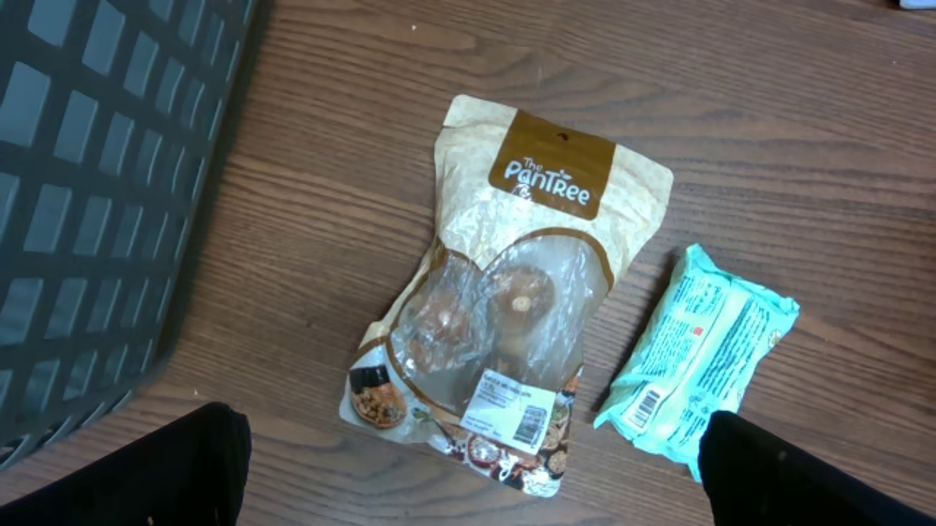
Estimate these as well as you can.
[request] If I put my fingers on the left side of the barcode strip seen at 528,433, from the camera's view, are they between the barcode strip and the green packet seen at 723,319?
[reply] no
[request] Imagine a barrier running down the right edge of the frame. Which would be nearer to it sideways, the green packet seen at 723,319 or the snack pouch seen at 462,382?
[reply] the green packet
[request] If this photo were flipped upside down, would the barcode strip appear below the green packet seen at 723,319?
[reply] no
